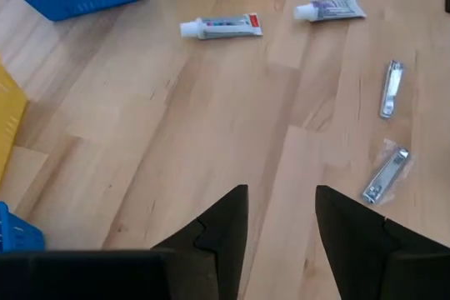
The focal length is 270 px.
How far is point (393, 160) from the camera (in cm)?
28.6
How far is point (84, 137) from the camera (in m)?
0.285
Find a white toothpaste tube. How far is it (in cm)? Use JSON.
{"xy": [207, 28], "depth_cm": 32.6}
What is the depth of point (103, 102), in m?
0.301
